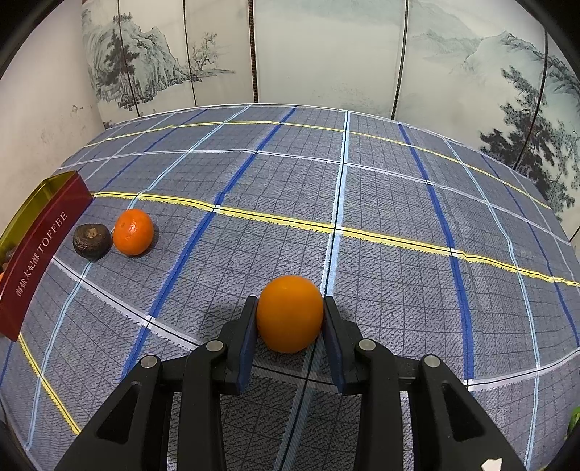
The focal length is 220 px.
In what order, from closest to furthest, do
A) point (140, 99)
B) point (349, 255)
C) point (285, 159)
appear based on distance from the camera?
1. point (349, 255)
2. point (285, 159)
3. point (140, 99)

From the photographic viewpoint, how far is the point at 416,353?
0.342 ft

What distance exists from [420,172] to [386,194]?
0.086 metres

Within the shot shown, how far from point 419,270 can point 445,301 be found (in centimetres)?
3.1

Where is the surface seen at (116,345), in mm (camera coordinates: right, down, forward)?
(-115, 66, 105)

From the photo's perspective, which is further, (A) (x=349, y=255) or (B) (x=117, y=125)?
(B) (x=117, y=125)

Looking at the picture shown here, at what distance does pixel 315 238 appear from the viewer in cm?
16.2

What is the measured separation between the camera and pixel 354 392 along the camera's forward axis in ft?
0.209

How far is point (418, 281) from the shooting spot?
5.35 inches

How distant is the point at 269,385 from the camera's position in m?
0.099

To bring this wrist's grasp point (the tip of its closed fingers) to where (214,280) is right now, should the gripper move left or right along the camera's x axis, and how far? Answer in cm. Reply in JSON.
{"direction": "left", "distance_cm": 4.9}

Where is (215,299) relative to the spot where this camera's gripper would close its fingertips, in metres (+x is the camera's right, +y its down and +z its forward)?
(-0.046, -0.003, 0.002)

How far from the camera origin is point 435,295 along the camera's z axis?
0.418 ft

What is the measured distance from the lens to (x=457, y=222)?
17.4cm

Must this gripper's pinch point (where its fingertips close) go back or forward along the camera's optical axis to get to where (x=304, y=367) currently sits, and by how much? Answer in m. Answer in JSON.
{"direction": "back", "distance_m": 0.025}

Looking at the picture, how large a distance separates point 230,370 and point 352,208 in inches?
6.19

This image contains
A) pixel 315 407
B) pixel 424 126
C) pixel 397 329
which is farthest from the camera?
pixel 424 126

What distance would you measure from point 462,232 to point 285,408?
207 mm

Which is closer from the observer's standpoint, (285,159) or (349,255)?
(349,255)

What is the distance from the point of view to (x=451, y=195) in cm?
20.4

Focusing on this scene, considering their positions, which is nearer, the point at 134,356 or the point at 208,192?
the point at 134,356

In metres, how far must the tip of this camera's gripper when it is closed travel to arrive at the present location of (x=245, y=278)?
0.034

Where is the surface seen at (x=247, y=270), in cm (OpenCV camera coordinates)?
(-2.7, 1.6, 14.5)

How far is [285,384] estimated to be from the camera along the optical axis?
0.099 metres

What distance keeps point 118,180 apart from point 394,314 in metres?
0.353

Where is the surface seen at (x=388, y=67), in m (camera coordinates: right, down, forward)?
(0.316, -0.561, 0.480)

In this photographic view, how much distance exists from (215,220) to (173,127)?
1.055 ft
